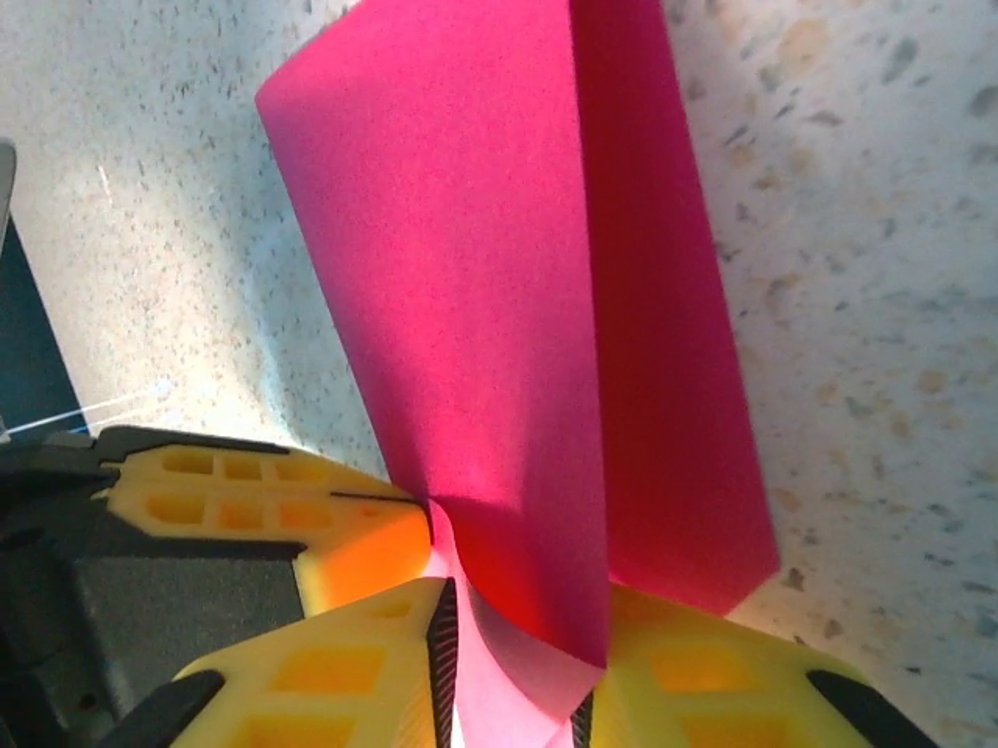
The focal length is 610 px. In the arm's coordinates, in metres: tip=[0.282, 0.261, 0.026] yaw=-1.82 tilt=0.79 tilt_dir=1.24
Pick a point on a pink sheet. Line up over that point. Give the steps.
Pink sheet: pixel (487, 164)
Going straight down, the gripper lands at: (552, 575)
Offset right in the image ≈ -0.017 m
Offset up in the image ≈ 0.063 m
Image right, in the arm's axes = (cos(yaw), sin(yaw)) = (cos(-1.82), sin(-1.82)) = (-0.247, -0.969)
Image up, in the arm's axes = (-sin(yaw), cos(yaw)) = (0.969, -0.247)
Move = offset right × image right + offset up × image up = -0.017 × (-0.247, -0.969) + 0.063 × (0.969, -0.247) = (0.065, 0.001) m
Goal = tip + move = (0.282, 0.261) + (0.065, 0.001) = (0.347, 0.262) m
Length of the move = √(0.065² + 0.001²) = 0.065 m
Lined up before moving (within 0.02 m)? 0.065 ≥ 0.02, so no
